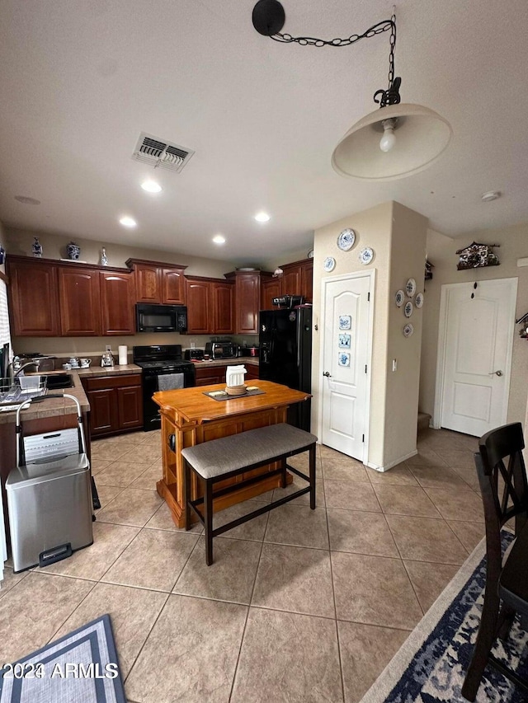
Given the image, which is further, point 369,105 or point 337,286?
point 337,286

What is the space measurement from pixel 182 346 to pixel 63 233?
7.60 ft

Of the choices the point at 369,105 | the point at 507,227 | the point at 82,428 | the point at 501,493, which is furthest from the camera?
the point at 507,227

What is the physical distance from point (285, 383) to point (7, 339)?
3.36 m

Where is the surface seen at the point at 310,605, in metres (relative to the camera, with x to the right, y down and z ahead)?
(0.25, 1.38, 1.53)

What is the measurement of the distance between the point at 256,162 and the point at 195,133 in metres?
0.49

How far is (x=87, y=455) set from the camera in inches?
88.4

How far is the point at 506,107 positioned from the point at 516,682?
2.63 meters

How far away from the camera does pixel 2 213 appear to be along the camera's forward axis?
3.09 m

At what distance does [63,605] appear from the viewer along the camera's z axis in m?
1.52

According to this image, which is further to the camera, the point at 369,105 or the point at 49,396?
the point at 49,396

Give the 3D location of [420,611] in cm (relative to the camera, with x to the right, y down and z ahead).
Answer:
(83, 138, 149)

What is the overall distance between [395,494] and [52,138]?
3783 mm

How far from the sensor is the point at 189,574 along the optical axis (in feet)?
5.62

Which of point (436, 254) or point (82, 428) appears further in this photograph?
point (436, 254)

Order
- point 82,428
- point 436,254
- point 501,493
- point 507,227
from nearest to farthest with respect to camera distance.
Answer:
point 82,428
point 501,493
point 507,227
point 436,254

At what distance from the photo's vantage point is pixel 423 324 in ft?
14.1

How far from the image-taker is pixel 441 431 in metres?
4.08

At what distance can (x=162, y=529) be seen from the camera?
6.91 ft

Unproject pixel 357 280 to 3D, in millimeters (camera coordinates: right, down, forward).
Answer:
(1002, -759, 3010)

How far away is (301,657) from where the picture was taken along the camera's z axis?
1286 mm

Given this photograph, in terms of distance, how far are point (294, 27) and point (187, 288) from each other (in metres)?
3.84

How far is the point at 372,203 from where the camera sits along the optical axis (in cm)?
276
